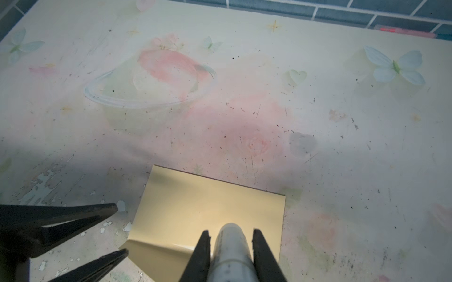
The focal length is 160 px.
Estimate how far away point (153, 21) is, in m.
0.391
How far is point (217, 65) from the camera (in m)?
0.336
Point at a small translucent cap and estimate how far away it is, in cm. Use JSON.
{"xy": [302, 144], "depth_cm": 27.1}
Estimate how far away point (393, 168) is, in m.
0.252
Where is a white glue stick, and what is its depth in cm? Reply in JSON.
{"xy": [231, 246], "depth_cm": 7.9}
